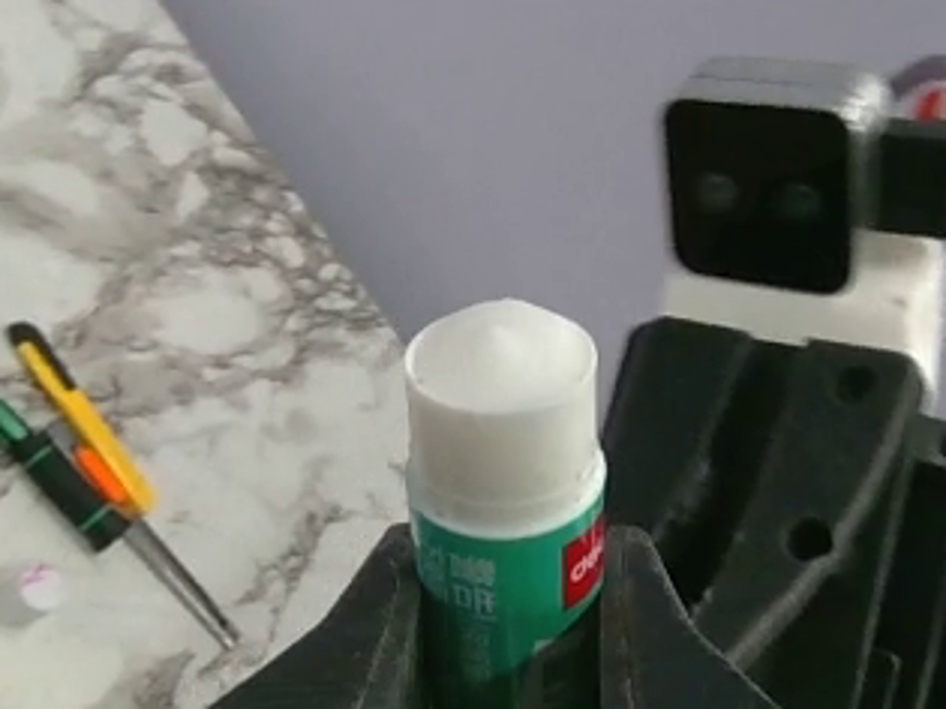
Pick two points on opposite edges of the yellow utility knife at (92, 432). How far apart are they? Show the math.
True span ≈ 10.3 cm
Edges: (12, 323), (149, 509)
Span in pixels = √((149 - 12)² + (509 - 323)²) = 231 px
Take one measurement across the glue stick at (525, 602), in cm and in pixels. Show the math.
True span ≈ 1.6 cm
Edges: (424, 605), (592, 601)
Span in pixels = √((592 - 424)² + (605 - 601)²) = 168 px
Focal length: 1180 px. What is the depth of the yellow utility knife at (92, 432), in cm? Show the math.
Depth = focal length × true span / span in pixels = 1180 × 10.3 / 231 = 52.6 cm
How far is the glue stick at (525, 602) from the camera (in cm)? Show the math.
Depth = focal length × true span / span in pixels = 1180 × 1.6 / 168 = 11.2 cm
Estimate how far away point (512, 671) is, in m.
0.114
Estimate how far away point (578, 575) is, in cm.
11.4
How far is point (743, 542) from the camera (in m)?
0.194
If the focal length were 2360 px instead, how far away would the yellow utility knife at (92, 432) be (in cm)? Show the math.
Depth = focal length × true span / span in pixels = 2360 × 10.3 / 231 = 105.2 cm
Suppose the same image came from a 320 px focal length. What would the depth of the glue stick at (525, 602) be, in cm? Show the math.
Depth = focal length × true span / span in pixels = 320 × 1.6 / 168 = 3.0 cm
